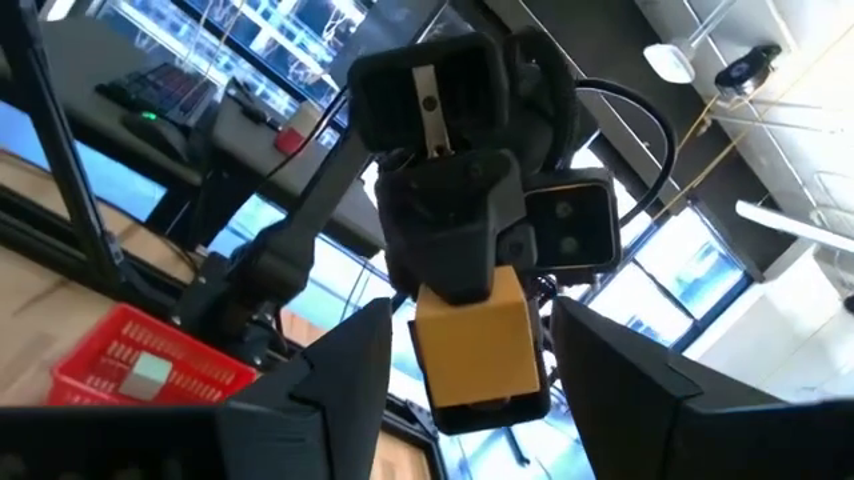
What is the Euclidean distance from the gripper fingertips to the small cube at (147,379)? 43.1 centimeters
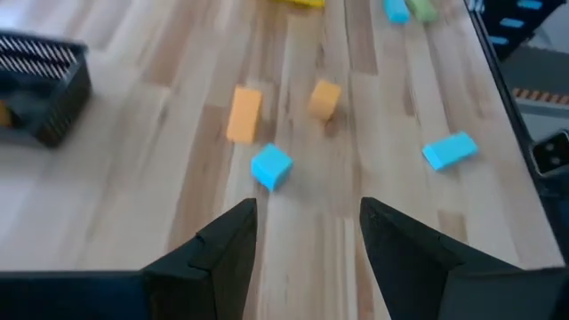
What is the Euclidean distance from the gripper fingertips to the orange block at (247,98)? 21.7 centimeters
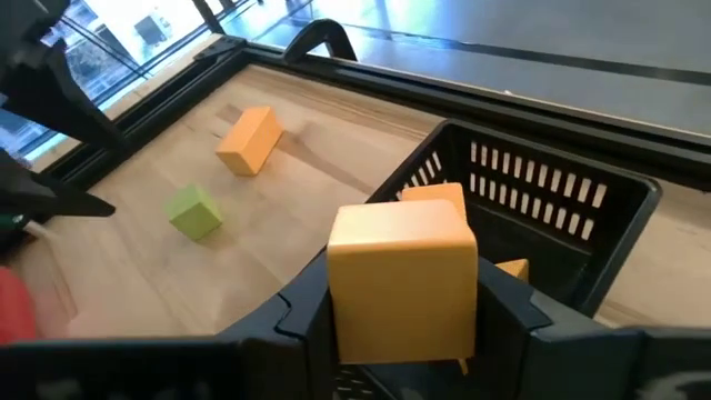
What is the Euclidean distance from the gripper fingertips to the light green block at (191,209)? 22.7 centimeters
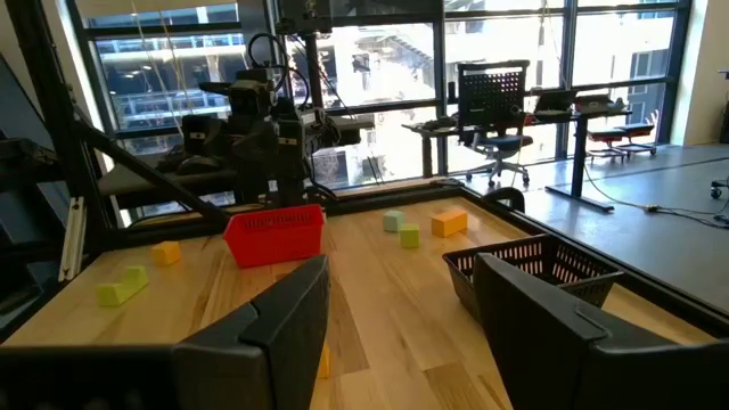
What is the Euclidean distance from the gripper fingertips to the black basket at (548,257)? 42.0 centimeters
